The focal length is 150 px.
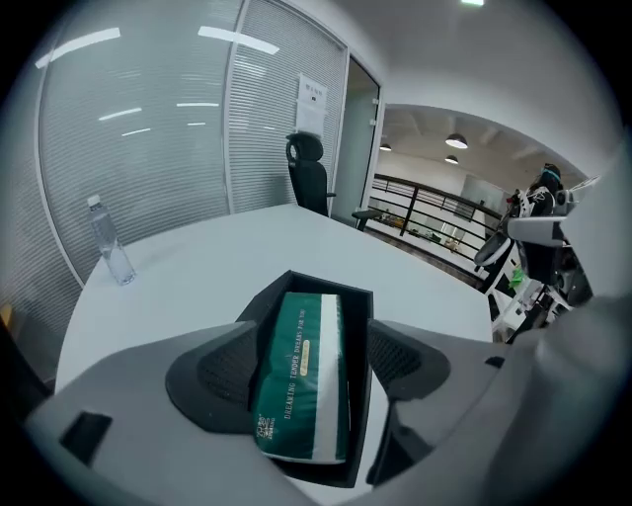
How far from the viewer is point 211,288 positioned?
286 millimetres

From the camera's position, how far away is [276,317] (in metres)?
0.162

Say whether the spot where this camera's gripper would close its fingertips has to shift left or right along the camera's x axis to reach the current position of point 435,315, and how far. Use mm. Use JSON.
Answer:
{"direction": "right", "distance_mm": 265}

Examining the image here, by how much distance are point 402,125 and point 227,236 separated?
560.2cm

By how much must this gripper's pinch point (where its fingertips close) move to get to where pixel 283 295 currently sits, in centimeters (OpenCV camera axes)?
(-4.7, 0.3, 7.7)

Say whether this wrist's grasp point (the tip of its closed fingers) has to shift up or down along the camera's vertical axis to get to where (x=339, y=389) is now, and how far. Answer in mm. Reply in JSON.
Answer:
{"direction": "down", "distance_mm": 61}

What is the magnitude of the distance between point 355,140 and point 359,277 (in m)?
2.142

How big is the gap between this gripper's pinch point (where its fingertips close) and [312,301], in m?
0.065

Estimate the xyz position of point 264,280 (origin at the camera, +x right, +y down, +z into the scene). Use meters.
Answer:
(-0.113, 0.065, 0.326)

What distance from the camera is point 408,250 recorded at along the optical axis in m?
2.088

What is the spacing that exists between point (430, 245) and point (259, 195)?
2.653 m

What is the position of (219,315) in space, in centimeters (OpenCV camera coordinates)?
(-17.3, 11.8, 23.6)

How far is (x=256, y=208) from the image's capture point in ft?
3.365

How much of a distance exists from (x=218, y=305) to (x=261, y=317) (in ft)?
0.550

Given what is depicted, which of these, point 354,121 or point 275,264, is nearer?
point 275,264

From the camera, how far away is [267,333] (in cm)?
14.3

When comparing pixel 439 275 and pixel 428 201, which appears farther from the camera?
pixel 428 201

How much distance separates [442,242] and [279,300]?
3108 millimetres

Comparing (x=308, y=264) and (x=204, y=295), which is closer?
(x=204, y=295)

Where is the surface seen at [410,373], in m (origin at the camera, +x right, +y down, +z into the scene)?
(0.045, 0.056, 0.050)

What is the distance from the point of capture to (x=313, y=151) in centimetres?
71.8

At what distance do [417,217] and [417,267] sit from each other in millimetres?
2801

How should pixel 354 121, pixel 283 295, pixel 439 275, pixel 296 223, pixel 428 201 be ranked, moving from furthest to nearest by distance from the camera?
1. pixel 428 201
2. pixel 354 121
3. pixel 296 223
4. pixel 439 275
5. pixel 283 295

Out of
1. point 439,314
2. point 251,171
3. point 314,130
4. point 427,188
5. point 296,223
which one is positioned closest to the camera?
point 439,314

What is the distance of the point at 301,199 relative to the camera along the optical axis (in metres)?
1.028

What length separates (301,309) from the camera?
0.164 m

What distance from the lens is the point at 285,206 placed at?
81.6cm
